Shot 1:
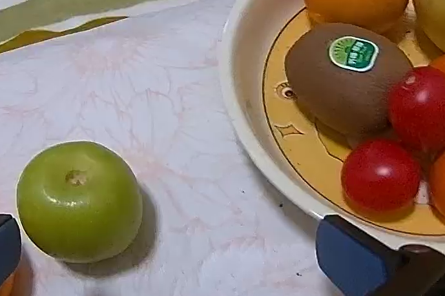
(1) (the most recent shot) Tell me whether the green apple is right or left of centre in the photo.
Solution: left
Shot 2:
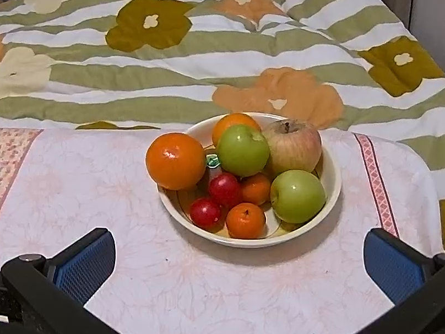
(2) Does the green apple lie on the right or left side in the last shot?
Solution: right
